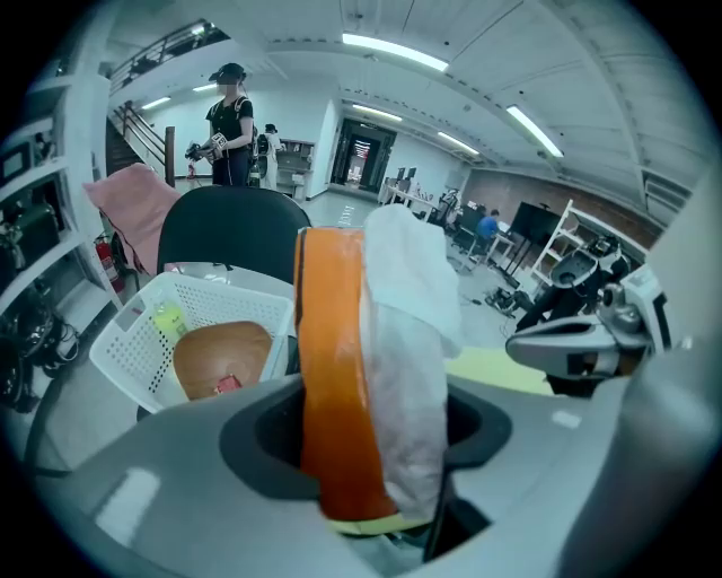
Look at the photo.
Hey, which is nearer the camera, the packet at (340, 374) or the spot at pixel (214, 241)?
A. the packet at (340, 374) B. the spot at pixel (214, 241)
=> A.
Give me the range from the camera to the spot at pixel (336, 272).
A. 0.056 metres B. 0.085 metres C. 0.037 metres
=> B.
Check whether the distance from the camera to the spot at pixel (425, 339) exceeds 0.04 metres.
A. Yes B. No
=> A.
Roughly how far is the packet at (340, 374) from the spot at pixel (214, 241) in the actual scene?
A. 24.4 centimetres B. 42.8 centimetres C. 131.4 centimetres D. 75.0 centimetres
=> B.
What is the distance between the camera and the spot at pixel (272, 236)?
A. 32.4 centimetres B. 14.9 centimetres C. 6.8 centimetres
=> A.
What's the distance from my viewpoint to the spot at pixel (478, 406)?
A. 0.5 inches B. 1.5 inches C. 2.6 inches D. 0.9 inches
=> C.
